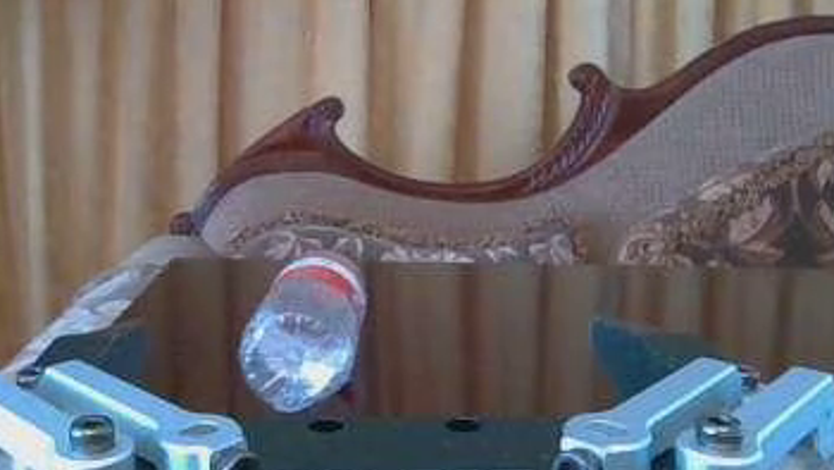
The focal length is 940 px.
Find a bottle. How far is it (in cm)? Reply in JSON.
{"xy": [301, 332], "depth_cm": 52.1}
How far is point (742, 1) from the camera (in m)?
2.55
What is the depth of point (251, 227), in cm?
182.9
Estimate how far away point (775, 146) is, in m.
1.89
